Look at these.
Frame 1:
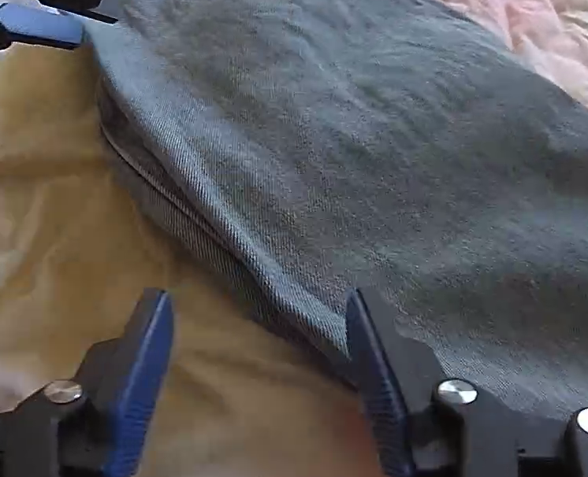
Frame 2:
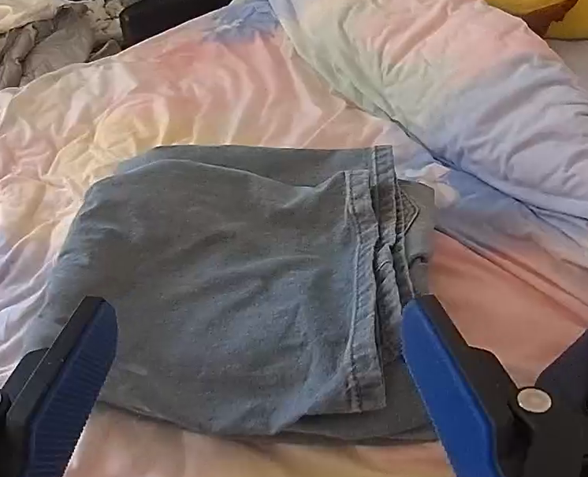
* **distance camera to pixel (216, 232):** 39.5 cm
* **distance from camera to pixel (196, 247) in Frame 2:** 39.1 cm
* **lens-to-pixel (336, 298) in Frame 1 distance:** 16.1 cm
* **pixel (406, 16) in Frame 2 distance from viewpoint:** 58.1 cm
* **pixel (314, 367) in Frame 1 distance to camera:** 16.1 cm
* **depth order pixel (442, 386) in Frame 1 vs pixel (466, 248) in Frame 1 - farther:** pixel (466, 248) in Frame 1
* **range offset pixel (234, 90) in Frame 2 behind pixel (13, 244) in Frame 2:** 17.1 cm
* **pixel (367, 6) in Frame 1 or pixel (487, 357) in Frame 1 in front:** pixel (487, 357) in Frame 1
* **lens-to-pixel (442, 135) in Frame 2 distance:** 51.1 cm
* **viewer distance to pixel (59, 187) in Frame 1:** 21.6 cm
